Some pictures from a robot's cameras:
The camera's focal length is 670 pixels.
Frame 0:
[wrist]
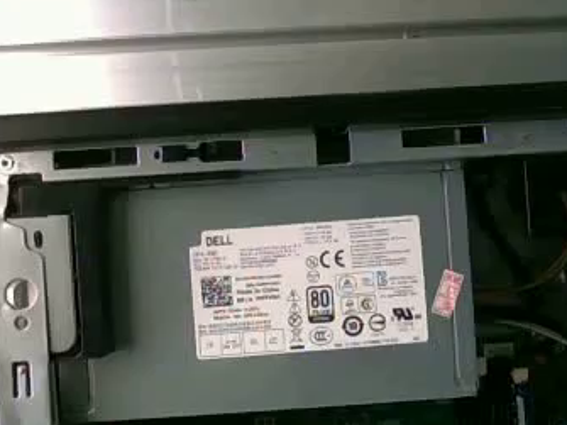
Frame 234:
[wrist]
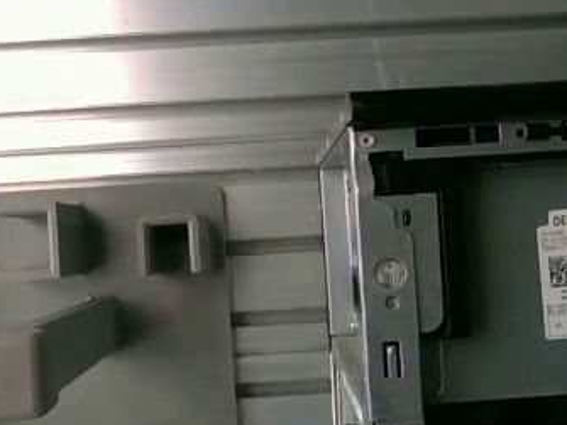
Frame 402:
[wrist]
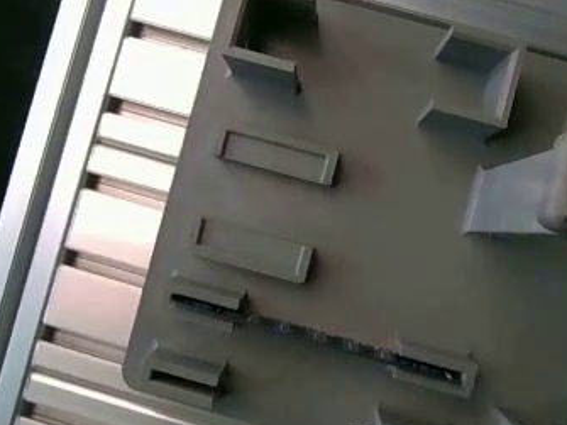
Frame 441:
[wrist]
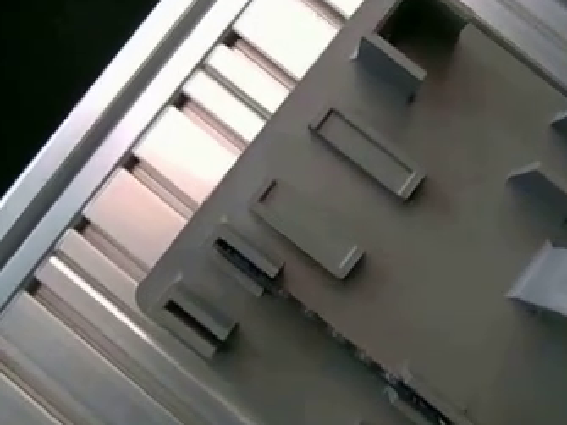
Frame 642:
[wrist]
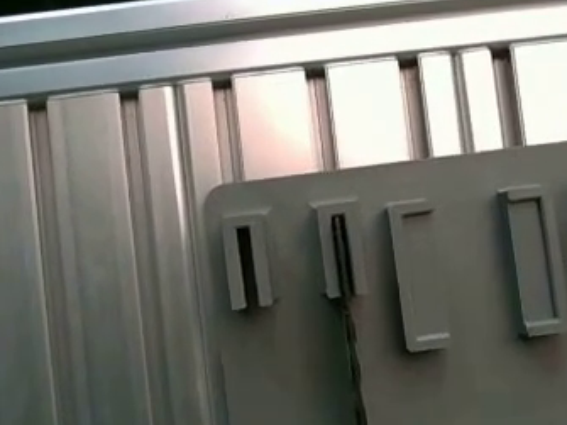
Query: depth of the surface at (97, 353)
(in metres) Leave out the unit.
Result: 0.280
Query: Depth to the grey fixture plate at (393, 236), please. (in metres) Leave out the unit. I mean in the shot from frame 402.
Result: 0.323
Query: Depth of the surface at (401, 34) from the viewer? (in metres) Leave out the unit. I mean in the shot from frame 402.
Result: 0.325
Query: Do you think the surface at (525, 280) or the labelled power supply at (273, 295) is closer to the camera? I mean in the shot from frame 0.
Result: labelled power supply at (273, 295)
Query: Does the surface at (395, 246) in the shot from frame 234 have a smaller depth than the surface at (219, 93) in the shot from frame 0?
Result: yes
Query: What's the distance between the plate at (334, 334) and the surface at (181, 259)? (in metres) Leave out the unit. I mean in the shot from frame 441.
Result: 0.082
